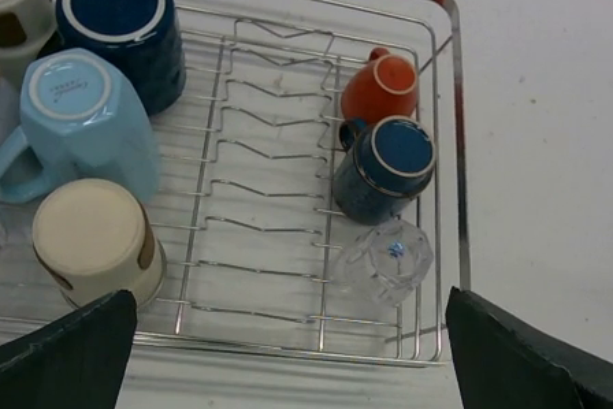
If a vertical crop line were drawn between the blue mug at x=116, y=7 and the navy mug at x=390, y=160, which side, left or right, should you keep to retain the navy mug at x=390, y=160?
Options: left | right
right
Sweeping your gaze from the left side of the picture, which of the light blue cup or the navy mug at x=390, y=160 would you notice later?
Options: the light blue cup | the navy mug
the navy mug
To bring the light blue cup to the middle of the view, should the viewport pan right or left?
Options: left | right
left
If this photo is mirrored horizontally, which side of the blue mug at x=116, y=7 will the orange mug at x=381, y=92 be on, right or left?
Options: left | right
left
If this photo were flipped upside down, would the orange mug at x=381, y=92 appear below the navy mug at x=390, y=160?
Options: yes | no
yes
